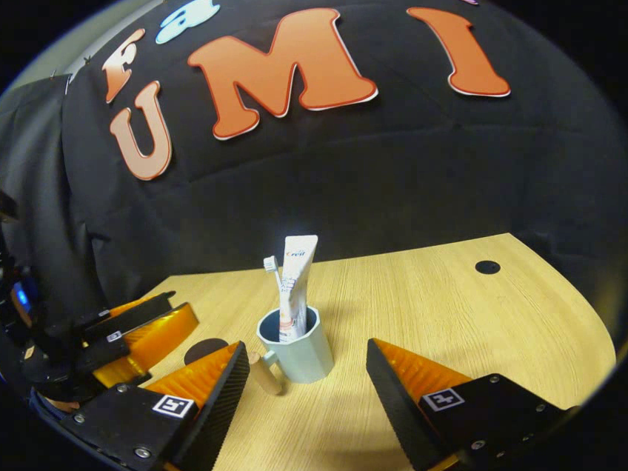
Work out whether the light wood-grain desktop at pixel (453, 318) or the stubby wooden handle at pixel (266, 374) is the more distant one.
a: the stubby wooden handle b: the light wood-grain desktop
b
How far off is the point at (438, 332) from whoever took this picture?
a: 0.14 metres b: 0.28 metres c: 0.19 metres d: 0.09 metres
b
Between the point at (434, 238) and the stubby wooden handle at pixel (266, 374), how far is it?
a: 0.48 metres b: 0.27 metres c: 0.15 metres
a
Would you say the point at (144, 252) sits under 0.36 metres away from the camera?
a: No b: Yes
a
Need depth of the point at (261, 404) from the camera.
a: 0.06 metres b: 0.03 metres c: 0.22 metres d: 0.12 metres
c
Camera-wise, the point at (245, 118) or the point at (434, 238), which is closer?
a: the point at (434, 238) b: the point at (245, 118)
b
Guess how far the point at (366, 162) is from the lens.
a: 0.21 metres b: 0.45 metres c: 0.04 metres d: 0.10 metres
b
